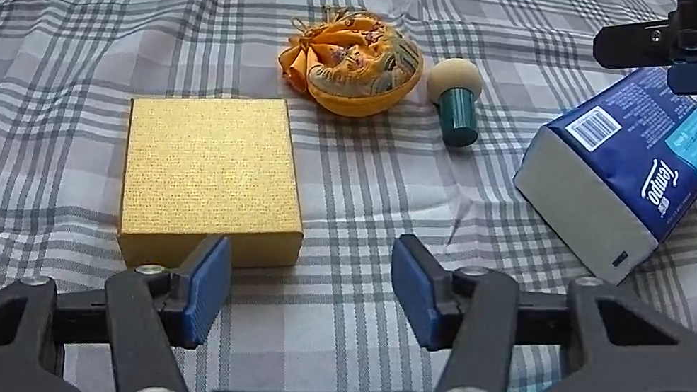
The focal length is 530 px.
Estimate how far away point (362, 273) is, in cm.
27.1
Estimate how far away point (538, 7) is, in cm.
49.4
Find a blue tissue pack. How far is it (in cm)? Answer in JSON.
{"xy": [617, 170], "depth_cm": 26.5}
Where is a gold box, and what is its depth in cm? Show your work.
Position in the image: (208, 164)
Endpoints: (123, 182), (296, 183)
Apparent size = sqrt((296 - 123)^2 + (183 - 182)^2) = 173 px
Physical size ≈ 8.5 cm
Distance = focal length * physical size / apparent size = 530 * 8.5 / 173 = 26.0 cm
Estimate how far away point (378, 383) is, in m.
0.234
